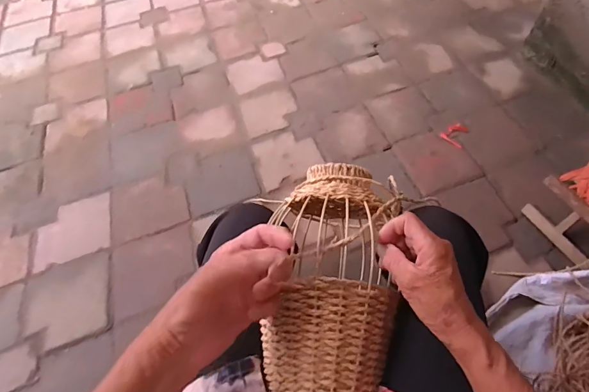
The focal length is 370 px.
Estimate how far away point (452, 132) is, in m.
1.16
